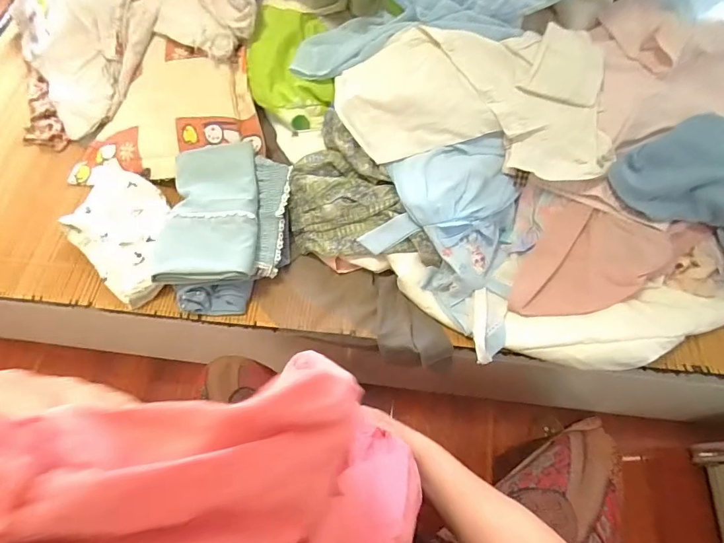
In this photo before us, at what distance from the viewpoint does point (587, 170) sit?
2.147 ft

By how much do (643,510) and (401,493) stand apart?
1.006 m

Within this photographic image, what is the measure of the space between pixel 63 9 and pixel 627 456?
1659mm

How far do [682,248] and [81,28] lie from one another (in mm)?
1225

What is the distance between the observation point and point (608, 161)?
2.184 ft

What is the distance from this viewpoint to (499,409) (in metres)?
1.001

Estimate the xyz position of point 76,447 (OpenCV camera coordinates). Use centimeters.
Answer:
(-4.8, 2.9, 7.0)

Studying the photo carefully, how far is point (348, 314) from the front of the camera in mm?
697

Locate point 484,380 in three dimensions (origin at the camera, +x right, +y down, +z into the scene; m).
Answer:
(0.294, 0.262, 1.007)

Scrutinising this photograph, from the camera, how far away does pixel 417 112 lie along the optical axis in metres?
0.677

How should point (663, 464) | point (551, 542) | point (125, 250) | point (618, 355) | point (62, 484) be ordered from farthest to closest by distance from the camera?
point (663, 464)
point (125, 250)
point (618, 355)
point (551, 542)
point (62, 484)

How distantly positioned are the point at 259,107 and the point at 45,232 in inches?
18.55

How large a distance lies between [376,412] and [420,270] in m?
0.257

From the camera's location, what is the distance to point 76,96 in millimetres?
883

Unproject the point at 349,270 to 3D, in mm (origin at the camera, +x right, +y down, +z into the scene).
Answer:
(-22, -2, 731)

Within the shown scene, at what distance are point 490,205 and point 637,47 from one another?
14.09 inches

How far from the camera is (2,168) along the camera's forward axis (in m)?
0.863

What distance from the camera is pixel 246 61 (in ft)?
2.413

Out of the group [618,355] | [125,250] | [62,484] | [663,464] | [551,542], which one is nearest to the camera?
[62,484]

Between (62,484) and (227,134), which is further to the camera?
(227,134)

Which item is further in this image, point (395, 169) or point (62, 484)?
point (395, 169)

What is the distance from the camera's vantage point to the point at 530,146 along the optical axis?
2.214ft

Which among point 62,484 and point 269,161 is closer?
point 62,484
